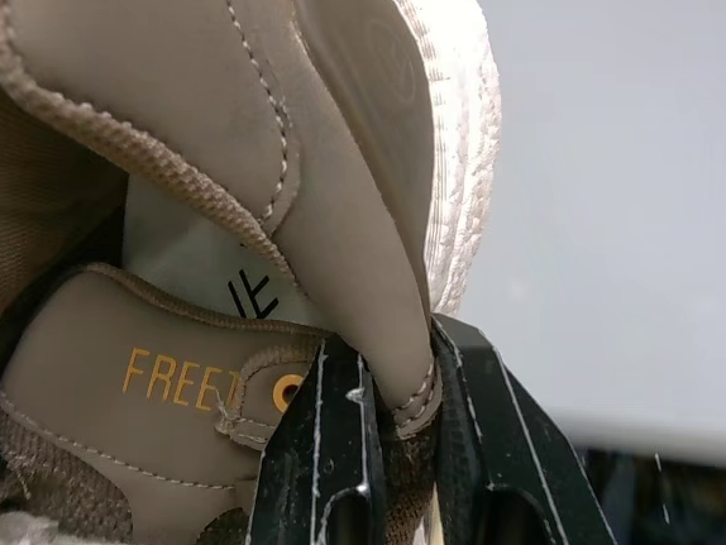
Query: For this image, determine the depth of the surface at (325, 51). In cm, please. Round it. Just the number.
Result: 6
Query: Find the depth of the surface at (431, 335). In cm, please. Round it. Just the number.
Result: 8
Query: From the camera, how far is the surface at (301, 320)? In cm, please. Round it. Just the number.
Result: 9
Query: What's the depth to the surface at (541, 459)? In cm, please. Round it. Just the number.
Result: 6
